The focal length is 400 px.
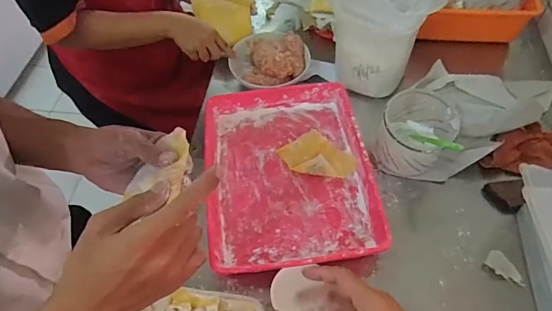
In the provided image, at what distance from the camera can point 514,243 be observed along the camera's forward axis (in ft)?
2.101

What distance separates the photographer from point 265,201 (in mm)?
710

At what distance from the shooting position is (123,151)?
0.438 meters

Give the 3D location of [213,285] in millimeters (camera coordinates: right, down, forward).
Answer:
(-98, 204, 632)

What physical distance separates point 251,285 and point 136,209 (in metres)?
0.321

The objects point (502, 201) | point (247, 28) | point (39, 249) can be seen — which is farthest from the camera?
point (247, 28)

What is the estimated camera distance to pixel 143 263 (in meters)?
0.332

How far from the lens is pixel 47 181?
0.615 meters

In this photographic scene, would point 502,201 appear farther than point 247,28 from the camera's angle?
No

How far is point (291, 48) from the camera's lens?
0.849m

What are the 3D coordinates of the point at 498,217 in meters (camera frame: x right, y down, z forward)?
(0.368, 0.103, 0.667)

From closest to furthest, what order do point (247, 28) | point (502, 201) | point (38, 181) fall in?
1. point (38, 181)
2. point (502, 201)
3. point (247, 28)

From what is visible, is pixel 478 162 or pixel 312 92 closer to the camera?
pixel 478 162

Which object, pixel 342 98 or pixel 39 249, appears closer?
pixel 39 249

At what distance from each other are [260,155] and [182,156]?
0.357 m

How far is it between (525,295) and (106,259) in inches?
23.14

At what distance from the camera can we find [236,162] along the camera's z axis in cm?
75.2

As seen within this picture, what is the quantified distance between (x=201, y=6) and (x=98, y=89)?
322 millimetres

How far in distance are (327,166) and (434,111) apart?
0.705 feet

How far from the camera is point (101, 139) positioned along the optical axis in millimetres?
445

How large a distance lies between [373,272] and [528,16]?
665 millimetres

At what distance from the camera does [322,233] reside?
2.182 ft

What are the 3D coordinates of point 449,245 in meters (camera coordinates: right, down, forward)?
(0.280, 0.145, 0.649)
